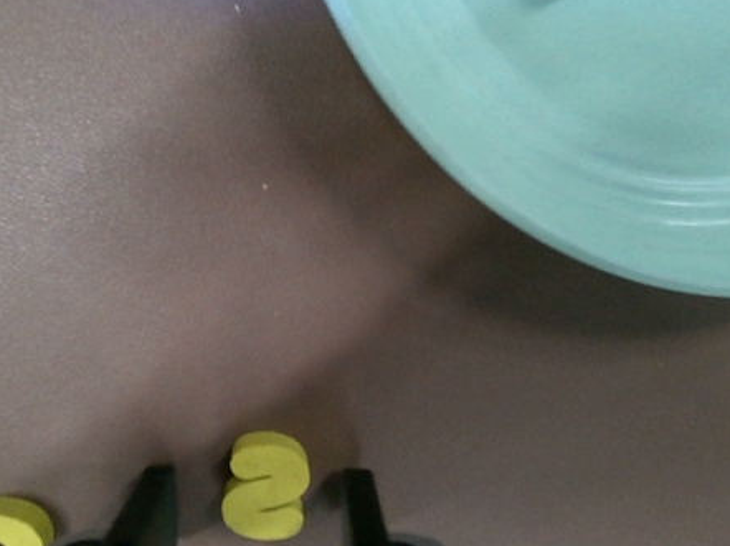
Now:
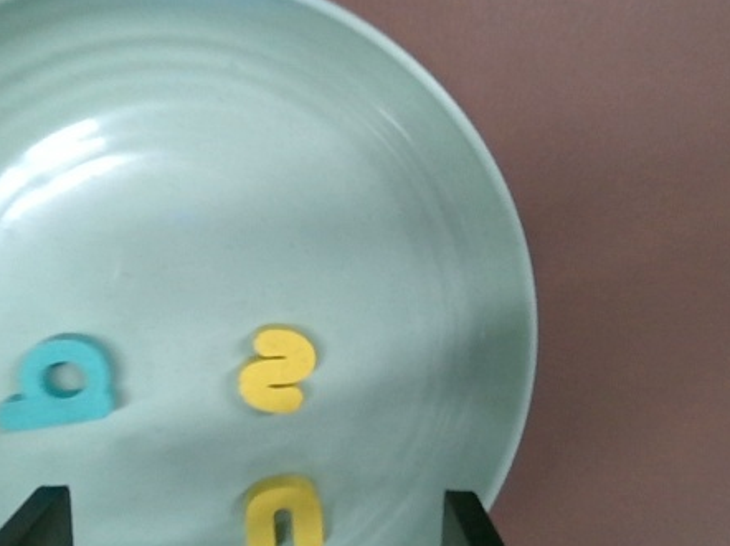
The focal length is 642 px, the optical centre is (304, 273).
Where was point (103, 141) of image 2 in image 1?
out of view
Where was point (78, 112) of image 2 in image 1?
out of view
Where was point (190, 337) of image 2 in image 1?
out of view
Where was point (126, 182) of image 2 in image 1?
out of view
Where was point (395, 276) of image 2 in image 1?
out of view
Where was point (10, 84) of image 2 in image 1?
out of view
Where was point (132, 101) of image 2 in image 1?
out of view
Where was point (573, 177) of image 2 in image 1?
out of view
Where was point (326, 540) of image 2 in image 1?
out of view
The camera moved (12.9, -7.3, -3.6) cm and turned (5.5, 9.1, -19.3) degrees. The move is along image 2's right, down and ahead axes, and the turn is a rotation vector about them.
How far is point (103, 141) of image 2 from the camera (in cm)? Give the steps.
Same point in image 1: out of view, so can't triangulate
Depth ≈ 17.4 cm
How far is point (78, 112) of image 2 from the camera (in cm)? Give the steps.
Same point in image 1: out of view, so can't triangulate
Depth ≈ 17.1 cm
